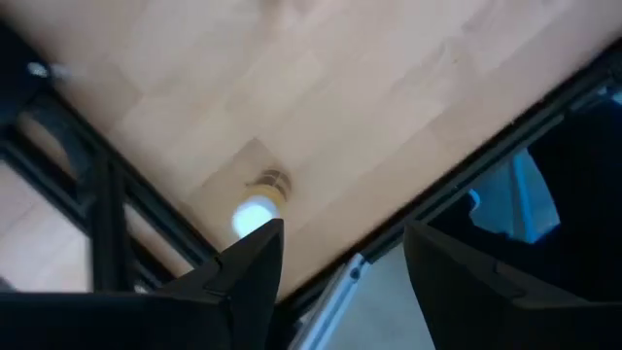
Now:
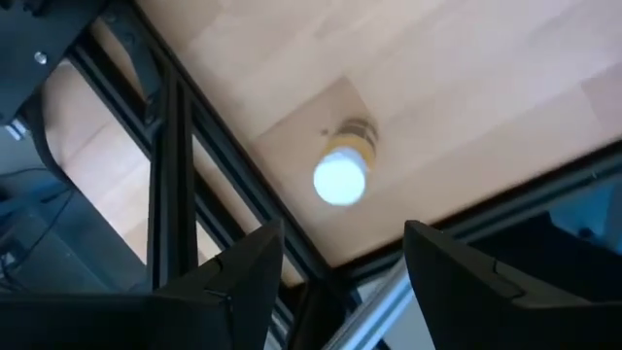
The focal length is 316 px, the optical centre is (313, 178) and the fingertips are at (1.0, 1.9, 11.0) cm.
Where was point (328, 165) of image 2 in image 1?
[242, 213]
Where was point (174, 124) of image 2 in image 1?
[107, 197]
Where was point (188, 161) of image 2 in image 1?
[123, 230]
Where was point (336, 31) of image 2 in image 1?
[246, 102]
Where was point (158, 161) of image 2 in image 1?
[95, 233]
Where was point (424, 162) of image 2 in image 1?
[330, 199]
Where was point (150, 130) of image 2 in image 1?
[83, 206]
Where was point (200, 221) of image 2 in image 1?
[138, 280]
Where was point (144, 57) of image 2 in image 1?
[73, 141]
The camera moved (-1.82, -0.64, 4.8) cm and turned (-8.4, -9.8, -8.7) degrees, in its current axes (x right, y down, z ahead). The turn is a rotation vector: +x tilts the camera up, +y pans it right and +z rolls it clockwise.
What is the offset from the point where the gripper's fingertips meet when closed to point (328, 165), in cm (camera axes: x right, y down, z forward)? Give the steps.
In image 1: (242, 213)
Lens distortion: small
Corrected for the turn = (242, 213) rotated by (8.4, 9.8, 8.7) degrees = (296, 160)
Shift in x = 296 - 328 = -32 px
Pixels from centre = 296 - 313 = -17 px
Depth = (focal length × move right - pixels from centre × move ahead) / shift = (316 × (-1.82) - (-17) × 4.8) / (-32) = (-575.12 - (-81.6)) / (-32) = -493.52 / (-32) = 15.4 cm
Right of the camera = (x - centre x) × depth / focal length = (328 - 313) × 15.4 / 316 = 0.7 cm
Down from the camera = (y - centre y) × depth / focal length = (165 - 178) × 15.4 / 316 = -0.6 cm
Offset = (right, down, depth) - fingertips = (0.7, -0.6, 15.4) - (1.0, 1.9, 11.0) = (-0.3, -2.5, 4.4) cm
Between the fingers? no
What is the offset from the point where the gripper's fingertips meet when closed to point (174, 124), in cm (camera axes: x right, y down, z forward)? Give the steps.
In image 1: (107, 197)
Lens distortion: small
Corrected for the turn = (107, 197) rotated by (8.4, 9.8, 8.7) degrees = (178, 126)
Shift in x = 178 - 174 = 4 px, too small to triangulate
Estimated depth ≈ 22.1 cm
Right of the camera = (x - centre x) × depth / focal length = (174 - 313) × 22.1 / 316 = -9.7 cm
Down from the camera = (y - centre y) × depth / focal length = (124 - 178) × 22.1 / 316 = -3.8 cm
Offset = (right, down, depth) - fingertips = (-9.7, -3.8, 22.1) - (1.0, 1.9, 11.0) = (-10.7, -5.7, 11.1) cm
Between the fingers? no
